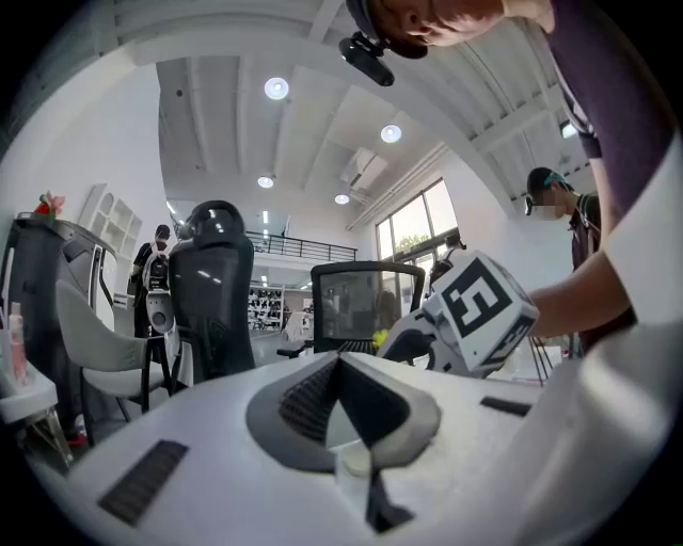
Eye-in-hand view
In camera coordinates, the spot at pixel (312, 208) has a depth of 603.9 cm.
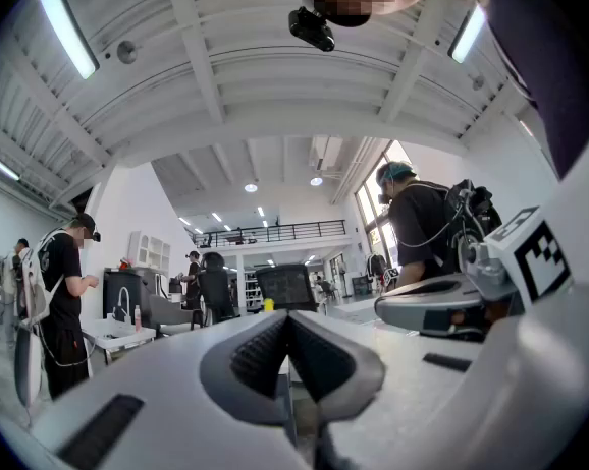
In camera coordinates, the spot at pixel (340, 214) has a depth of 699.1 cm.
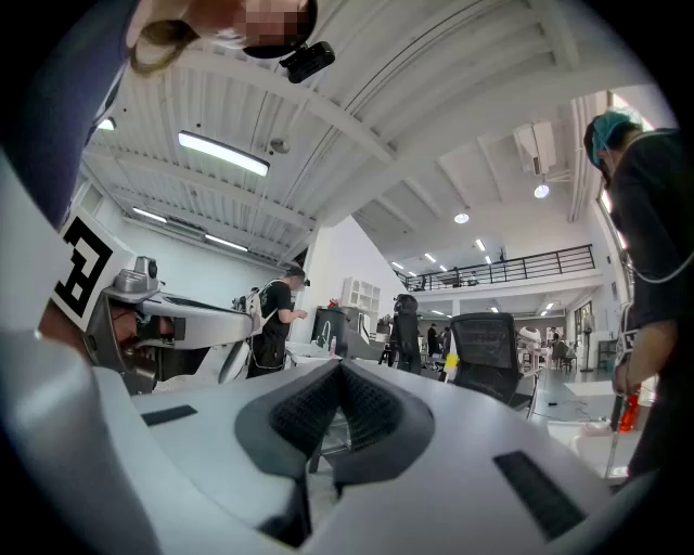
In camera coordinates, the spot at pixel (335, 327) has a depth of 199.6 cm.
